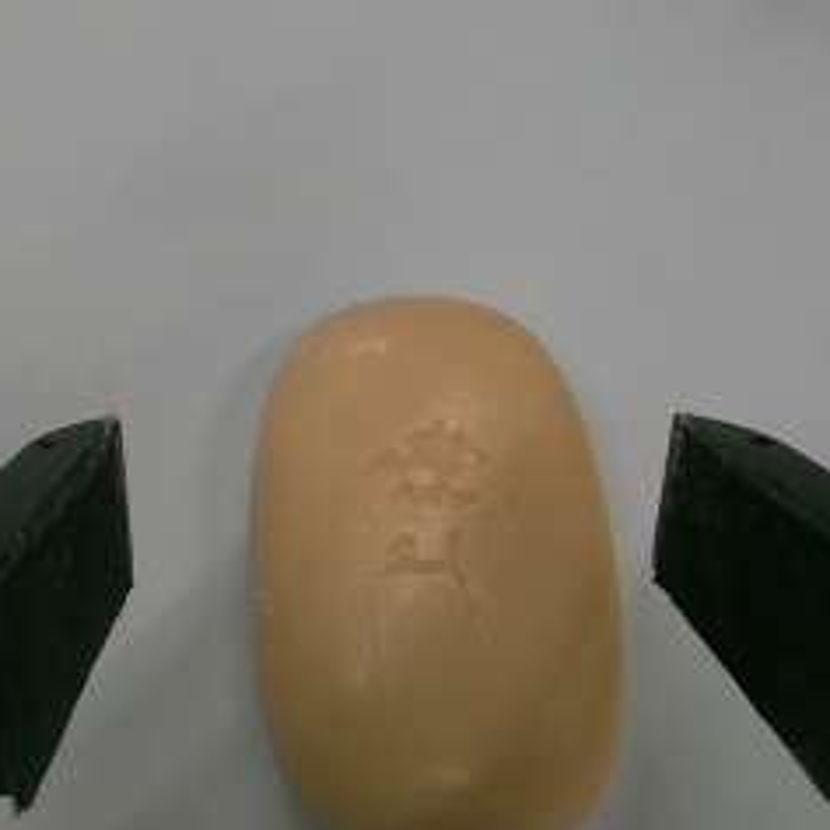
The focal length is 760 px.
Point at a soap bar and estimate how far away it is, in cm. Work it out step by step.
Position in the image: (432, 555)
Opposite edges: (254, 581), (610, 559)
Size in the image = sqrt((610 - 254)^2 + (581 - 559)^2) = 357 px
Physical size ≈ 5.4 cm
Distance = focal length * physical size / size in the image = 760 * 5.4 / 357 = 11.5 cm
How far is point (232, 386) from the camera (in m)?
0.151
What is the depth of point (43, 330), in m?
0.158
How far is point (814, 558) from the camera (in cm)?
7.2
